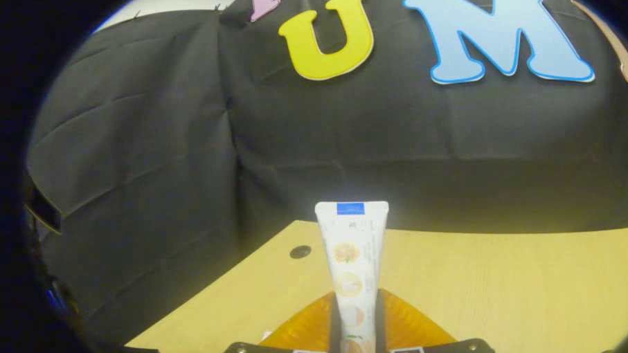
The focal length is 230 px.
Pick the nearer of the surface at (389,41) and the surface at (348,284).
[A] the surface at (389,41) [B] the surface at (348,284)
Answer: B
Are the camera and the toothpaste seen at (352,268) separated by more than 5 centimeters?
[A] No [B] Yes
Answer: B
Camera distance of the surface at (332,243)?
[A] 24.5 centimeters [B] 11.3 centimeters
Answer: B
closer to camera: the surface at (402,316) or the surface at (250,192)?
[A] the surface at (250,192) [B] the surface at (402,316)
Answer: B
How far into the scene is the surface at (226,197), counting from the camera?
[A] 92.2 centimeters [B] 144.8 centimeters
Answer: A
Guess how far the surface at (471,50) is from the lens.
[A] 17.9 centimeters [B] 28.6 centimeters
Answer: B
Measure how far the toothpaste seen at (352,268) and the surface at (348,284) are from each other.
Answer: 1.2 centimeters
